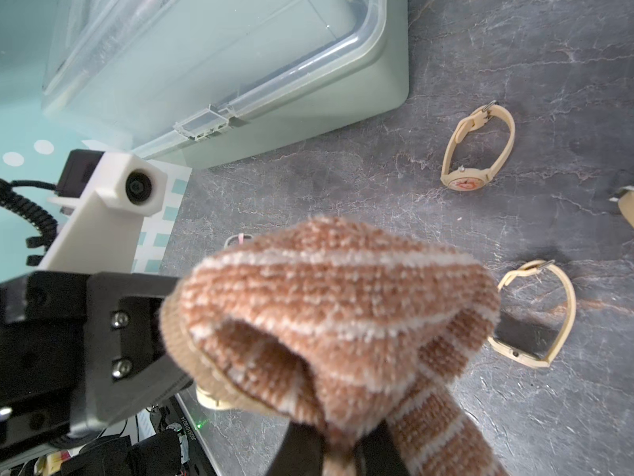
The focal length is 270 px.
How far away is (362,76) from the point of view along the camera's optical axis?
9.39 inches

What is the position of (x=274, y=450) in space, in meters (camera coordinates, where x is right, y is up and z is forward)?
(-0.054, -0.260, 0.362)

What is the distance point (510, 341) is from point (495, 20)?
0.956 ft

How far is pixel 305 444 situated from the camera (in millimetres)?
64

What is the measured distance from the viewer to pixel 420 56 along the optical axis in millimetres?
300

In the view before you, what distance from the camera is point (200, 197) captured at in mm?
593

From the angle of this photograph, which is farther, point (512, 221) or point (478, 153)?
point (478, 153)

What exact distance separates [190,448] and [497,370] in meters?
0.457

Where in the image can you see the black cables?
(11, 197)

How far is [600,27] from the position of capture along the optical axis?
202 millimetres

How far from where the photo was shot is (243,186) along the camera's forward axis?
494mm

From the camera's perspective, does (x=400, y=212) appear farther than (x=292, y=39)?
Yes

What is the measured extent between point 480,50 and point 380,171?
5.96 inches

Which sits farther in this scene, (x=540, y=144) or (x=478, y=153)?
(x=478, y=153)

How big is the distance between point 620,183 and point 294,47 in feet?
0.921

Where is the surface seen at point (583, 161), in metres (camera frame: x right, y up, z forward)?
(0.216, 0.057, 0.198)

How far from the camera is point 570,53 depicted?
0.212m

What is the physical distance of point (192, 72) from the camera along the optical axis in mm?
279
